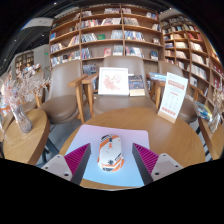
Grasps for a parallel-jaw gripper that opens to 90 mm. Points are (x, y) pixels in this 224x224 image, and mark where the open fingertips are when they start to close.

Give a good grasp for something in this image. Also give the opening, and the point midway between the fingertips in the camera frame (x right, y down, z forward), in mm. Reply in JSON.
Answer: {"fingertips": [[96, 153], [124, 153]], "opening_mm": 80, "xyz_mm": [-5, 120, 231]}

